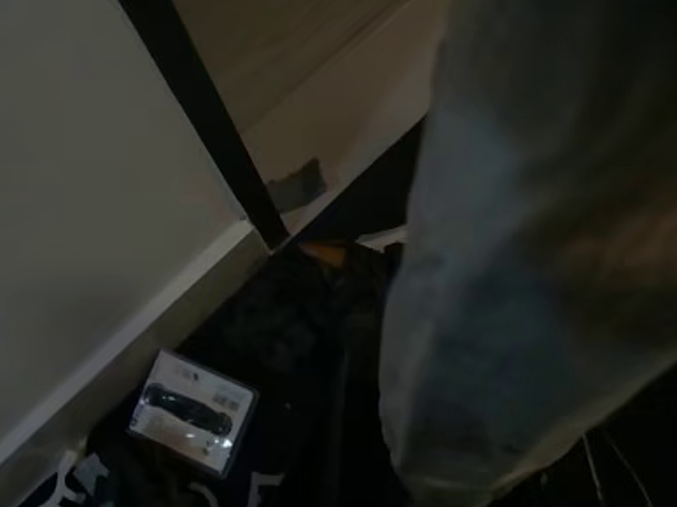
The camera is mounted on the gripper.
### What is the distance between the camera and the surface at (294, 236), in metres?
0.859 m

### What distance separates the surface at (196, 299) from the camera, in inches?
31.5 in

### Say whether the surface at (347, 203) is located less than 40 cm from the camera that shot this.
No

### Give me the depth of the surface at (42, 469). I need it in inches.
30.2 in

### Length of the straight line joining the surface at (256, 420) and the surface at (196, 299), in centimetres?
15.1 cm

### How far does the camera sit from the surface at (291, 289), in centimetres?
78.3 cm

